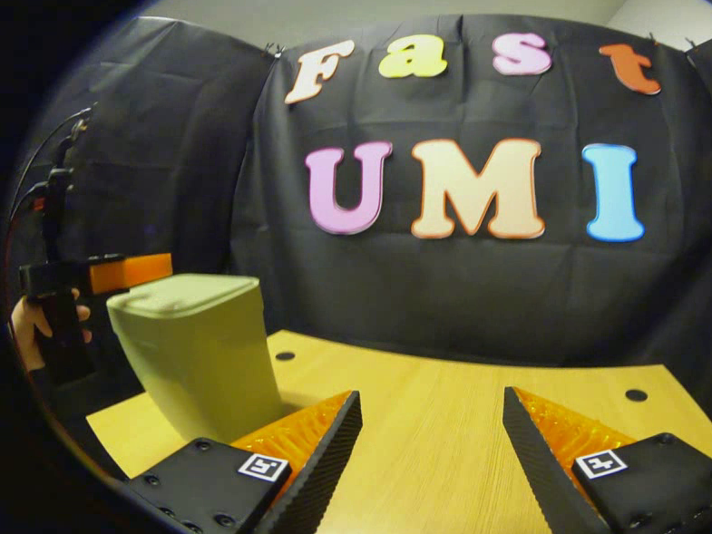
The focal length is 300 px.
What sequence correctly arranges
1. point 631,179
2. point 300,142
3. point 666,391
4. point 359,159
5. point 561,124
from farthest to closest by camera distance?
point 300,142, point 359,159, point 561,124, point 631,179, point 666,391

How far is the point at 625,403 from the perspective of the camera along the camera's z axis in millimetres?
331

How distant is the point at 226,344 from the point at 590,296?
2.577 feet

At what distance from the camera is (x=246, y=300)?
0.351 meters

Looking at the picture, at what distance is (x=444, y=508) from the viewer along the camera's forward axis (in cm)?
23.5

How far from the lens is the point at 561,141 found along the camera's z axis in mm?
590

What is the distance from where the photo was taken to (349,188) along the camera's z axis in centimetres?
87.5

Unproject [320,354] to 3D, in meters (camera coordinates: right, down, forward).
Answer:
(-0.096, 0.243, 0.722)

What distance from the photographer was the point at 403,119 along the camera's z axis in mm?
795

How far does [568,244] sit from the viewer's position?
60.2cm

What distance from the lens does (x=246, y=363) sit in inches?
13.83

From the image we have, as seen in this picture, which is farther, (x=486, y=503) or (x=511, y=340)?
(x=511, y=340)

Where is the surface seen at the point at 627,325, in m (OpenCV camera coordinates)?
(0.705, 0.165, 0.531)

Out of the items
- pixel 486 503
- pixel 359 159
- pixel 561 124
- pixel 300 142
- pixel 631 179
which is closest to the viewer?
pixel 486 503

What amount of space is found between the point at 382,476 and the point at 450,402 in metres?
0.224

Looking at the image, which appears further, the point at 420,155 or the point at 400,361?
the point at 420,155

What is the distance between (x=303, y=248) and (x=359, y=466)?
29.61 inches

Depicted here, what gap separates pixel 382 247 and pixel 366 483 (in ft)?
2.205

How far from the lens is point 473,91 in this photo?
698 millimetres

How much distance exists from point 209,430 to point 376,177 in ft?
2.598

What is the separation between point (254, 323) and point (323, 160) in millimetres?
711

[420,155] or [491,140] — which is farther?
[420,155]

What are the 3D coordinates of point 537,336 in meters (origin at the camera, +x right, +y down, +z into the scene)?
(0.468, 0.205, 0.655)
